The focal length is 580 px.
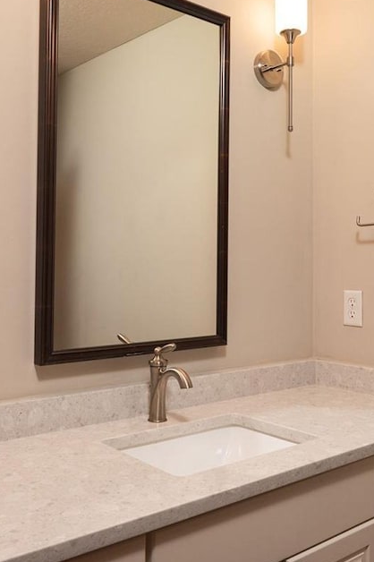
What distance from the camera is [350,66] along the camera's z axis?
2.01 metres

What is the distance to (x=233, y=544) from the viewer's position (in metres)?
1.07

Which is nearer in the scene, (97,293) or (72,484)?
(72,484)

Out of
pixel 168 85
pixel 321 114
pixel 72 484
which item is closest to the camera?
pixel 72 484

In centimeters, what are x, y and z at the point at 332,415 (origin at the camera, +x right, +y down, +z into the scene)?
(40, 37, 157)

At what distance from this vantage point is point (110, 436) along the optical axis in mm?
1374

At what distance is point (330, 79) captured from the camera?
2.07m

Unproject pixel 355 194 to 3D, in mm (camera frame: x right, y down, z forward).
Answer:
(576, -293, 1979)

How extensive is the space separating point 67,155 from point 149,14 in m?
0.50

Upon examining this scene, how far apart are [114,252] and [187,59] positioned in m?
0.62

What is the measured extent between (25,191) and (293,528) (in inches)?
38.5

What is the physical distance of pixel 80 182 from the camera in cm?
148

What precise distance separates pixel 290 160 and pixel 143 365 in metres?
0.92

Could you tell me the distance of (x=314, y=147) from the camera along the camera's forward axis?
2.12m

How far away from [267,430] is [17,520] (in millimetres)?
765

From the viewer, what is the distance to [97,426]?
4.80 feet

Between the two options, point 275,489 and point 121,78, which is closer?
point 275,489

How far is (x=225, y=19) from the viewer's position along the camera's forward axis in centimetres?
180

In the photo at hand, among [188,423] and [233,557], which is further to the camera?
[188,423]

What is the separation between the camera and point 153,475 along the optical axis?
43.1 inches

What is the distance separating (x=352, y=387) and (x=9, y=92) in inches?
53.7

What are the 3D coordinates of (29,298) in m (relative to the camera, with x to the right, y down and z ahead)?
(-0.38, 0.04, 1.42)

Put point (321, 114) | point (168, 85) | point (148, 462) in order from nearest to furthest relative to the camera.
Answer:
point (148, 462) → point (168, 85) → point (321, 114)
